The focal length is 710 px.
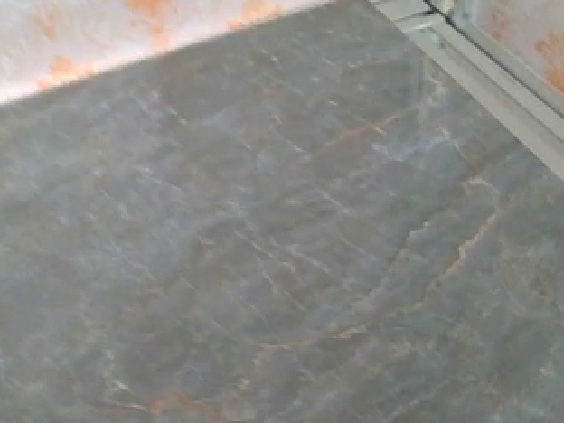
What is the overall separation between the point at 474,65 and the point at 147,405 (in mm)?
283

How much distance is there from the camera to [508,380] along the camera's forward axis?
27.4cm

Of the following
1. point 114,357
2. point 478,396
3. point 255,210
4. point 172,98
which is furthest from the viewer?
point 172,98

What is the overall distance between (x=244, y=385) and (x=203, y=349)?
0.03m

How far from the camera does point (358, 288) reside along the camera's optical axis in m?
0.31

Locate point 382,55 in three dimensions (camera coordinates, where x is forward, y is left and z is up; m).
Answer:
(0.441, -0.058, 0.094)

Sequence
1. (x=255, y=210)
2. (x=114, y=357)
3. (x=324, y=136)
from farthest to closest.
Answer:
(x=324, y=136) > (x=255, y=210) > (x=114, y=357)

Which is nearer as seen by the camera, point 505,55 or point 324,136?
point 324,136

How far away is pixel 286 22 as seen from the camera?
1.587ft

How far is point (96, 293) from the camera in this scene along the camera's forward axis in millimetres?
322

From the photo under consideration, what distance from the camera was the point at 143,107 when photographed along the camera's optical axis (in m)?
0.43

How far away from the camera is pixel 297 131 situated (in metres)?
0.40

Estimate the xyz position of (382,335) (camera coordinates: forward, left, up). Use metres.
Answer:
(0.293, -0.040, -0.050)

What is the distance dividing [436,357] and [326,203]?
0.10 metres

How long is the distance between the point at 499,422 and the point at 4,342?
207 millimetres

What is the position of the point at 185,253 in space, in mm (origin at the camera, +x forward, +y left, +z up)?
(336, 47, -20)

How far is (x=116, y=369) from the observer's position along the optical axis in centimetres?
29.0

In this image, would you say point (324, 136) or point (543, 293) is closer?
point (543, 293)

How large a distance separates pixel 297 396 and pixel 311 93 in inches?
7.99

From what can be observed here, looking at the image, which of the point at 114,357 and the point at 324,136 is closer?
the point at 114,357

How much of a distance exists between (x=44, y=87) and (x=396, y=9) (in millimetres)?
246

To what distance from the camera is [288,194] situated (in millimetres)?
359

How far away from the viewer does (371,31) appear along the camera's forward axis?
46.3 centimetres
